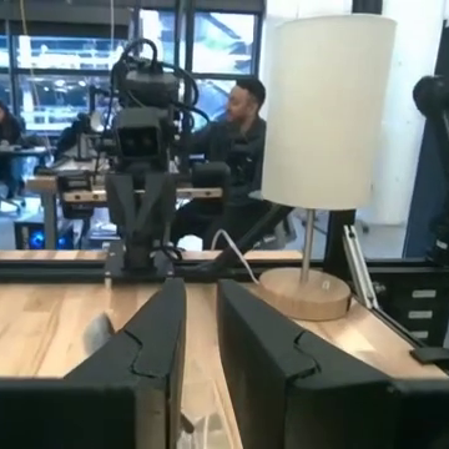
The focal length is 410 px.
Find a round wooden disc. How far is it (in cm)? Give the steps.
Pixel: (314, 301)
Endpoints: (263, 294), (349, 294)
Size in the image = 349 − 263 = 86 px
Physical size ≈ 13.4 cm
Distance = focal length × physical size / size in the image = 410 × 13.4 / 86 = 63.9 cm
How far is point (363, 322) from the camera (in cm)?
60.7
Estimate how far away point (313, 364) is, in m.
0.06
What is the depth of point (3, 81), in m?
4.33
